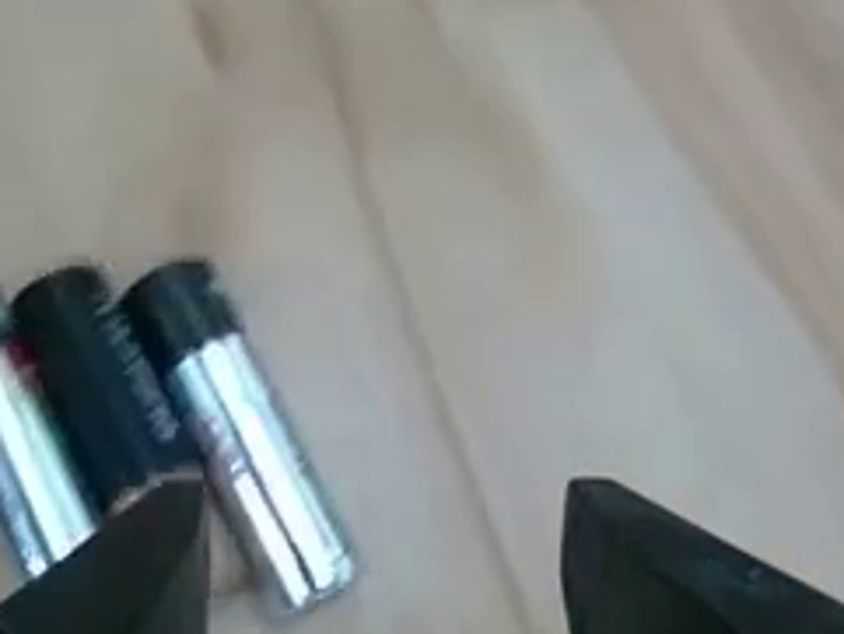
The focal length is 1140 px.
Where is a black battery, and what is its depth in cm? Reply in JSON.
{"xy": [131, 450], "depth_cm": 14.8}
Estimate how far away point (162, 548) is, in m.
0.089
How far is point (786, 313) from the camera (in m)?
0.175
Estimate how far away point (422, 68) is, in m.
0.184
